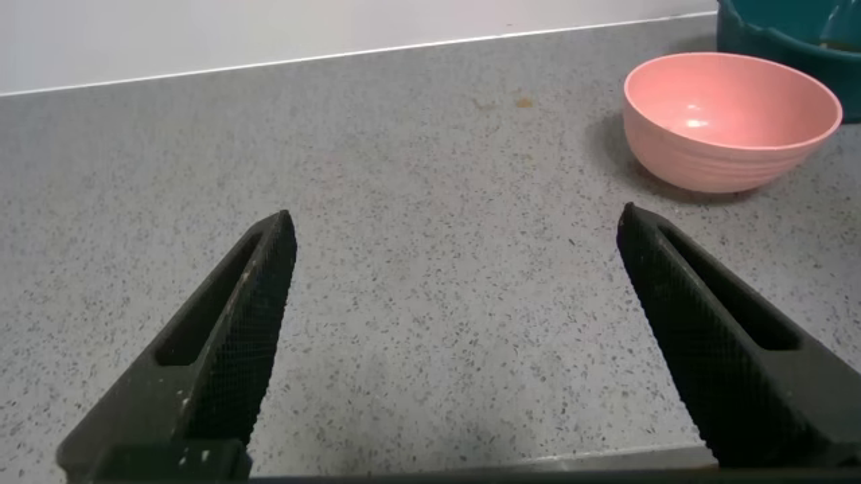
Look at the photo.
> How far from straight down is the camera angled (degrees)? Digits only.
44
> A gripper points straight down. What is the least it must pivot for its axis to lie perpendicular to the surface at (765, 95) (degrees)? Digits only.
74
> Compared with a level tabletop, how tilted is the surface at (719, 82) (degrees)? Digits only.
70
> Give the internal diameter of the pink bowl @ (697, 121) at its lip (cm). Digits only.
13.9
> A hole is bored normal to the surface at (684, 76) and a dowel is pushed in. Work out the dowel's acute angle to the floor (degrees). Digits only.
23
